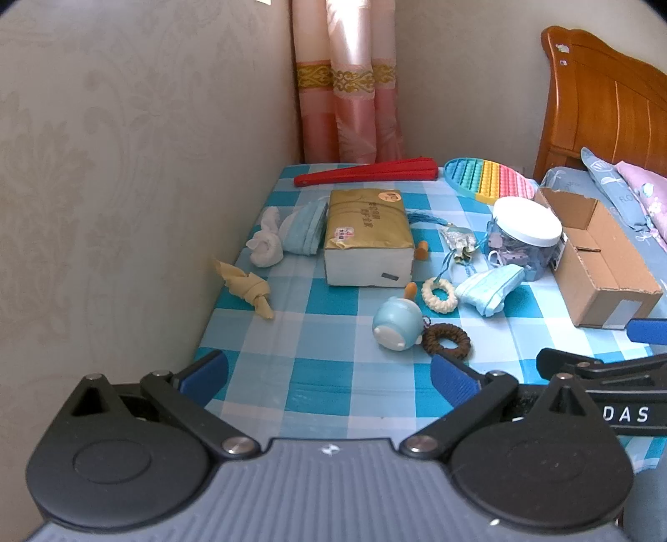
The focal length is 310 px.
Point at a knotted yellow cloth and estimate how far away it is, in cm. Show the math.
Location: (249, 287)
Opposite edges: (237, 297), (255, 274)
Span in the image = sqrt((255 - 237)^2 + (297 - 274)^2) = 29 px
Physical span: about 3.3 cm
Distance = focal length * physical span / span in the image = 310 * 3.3 / 29 = 35.3 cm
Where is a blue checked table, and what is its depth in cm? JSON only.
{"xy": [316, 387], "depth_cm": 26.8}
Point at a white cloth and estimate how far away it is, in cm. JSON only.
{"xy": [267, 244], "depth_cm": 38.3}
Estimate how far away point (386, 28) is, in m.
0.540
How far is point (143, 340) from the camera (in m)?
0.222
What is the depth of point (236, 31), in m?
0.315
